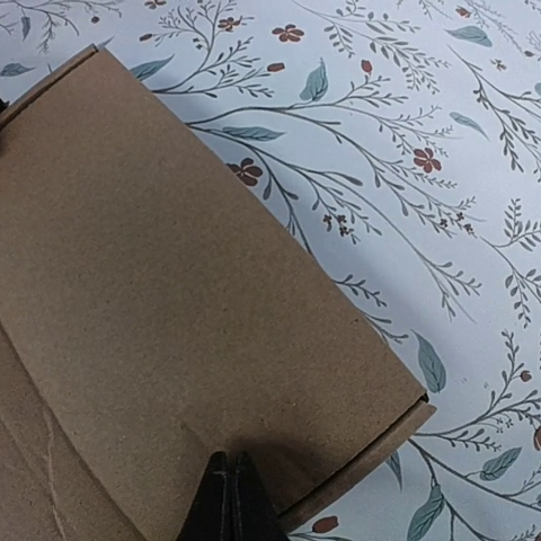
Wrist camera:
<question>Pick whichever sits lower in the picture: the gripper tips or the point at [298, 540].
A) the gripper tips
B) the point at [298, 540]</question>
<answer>B)</answer>
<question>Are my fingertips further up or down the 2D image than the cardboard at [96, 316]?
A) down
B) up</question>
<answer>A)</answer>
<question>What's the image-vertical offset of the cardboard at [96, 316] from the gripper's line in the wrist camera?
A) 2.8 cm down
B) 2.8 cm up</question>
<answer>B)</answer>
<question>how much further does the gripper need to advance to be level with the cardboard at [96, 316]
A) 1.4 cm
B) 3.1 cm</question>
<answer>B)</answer>
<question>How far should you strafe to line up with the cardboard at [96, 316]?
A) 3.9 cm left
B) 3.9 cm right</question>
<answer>A)</answer>
